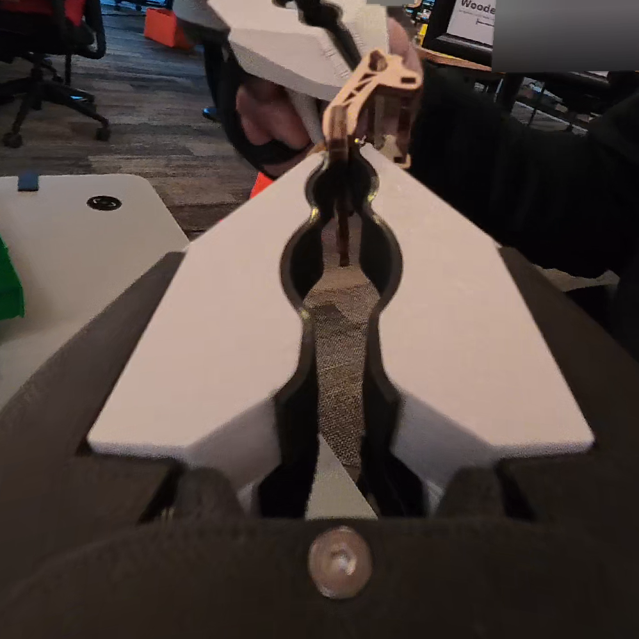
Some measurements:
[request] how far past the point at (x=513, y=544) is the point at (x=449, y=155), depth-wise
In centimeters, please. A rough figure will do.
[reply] 27 cm.
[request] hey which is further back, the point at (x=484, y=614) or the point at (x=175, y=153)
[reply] The point at (x=175, y=153).
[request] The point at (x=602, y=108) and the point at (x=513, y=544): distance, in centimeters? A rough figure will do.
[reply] 287 cm.
